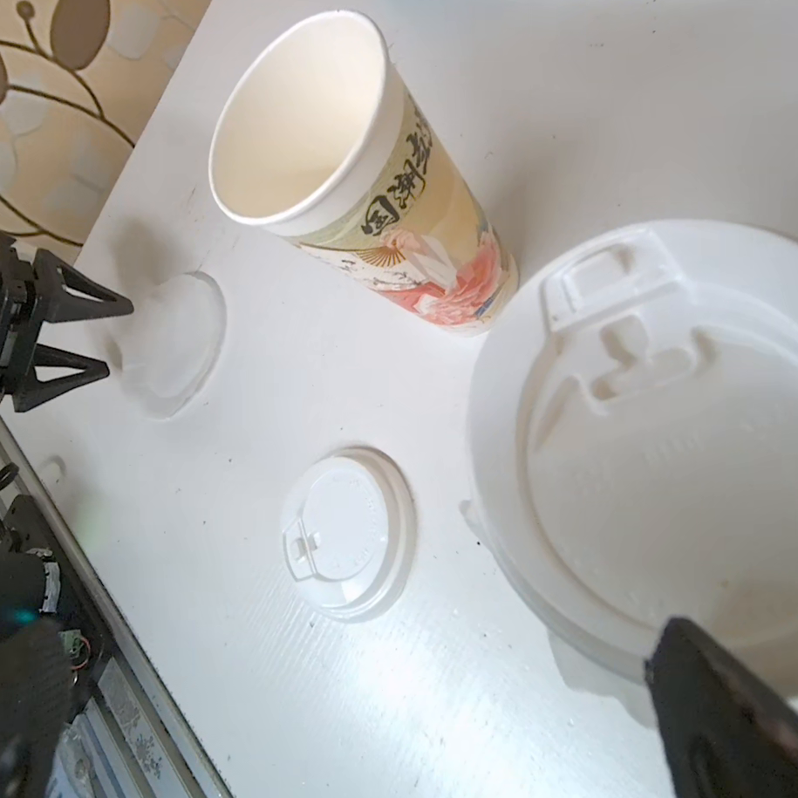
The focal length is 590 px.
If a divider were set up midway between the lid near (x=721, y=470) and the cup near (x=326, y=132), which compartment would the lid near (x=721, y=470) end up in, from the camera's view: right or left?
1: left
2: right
2
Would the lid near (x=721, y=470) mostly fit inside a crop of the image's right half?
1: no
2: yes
2
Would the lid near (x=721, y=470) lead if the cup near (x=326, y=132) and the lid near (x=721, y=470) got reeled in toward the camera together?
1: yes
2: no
1
